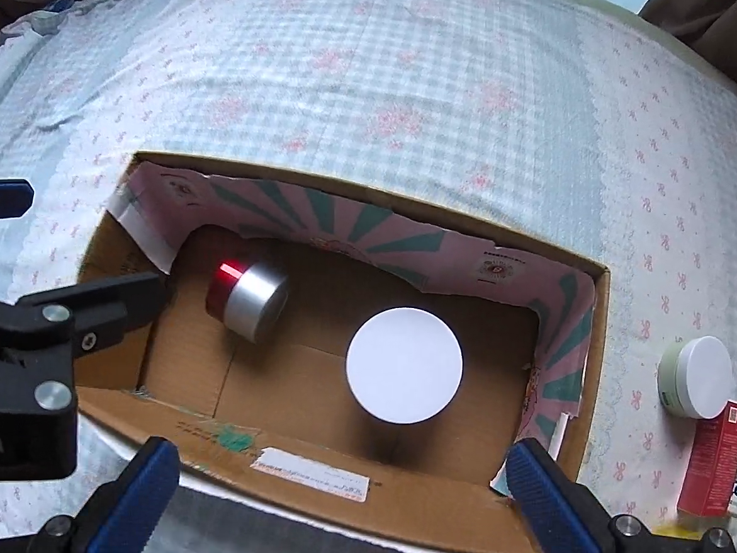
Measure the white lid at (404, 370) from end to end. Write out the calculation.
True size ~ 6.7 cm
Edge pixels: (404, 307), (404, 423)
Size in pixels = 423 - 307 = 116 px
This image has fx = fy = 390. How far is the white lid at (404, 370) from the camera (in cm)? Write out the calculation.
Depth = focal length * true size / size in pixels = 390 * 6.7 / 116 = 22.5 cm
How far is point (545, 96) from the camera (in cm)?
28.9
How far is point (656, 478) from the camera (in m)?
0.227
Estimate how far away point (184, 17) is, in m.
0.372
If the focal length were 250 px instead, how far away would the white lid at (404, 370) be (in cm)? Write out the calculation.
Depth = focal length * true size / size in pixels = 250 * 6.7 / 116 = 14.4 cm
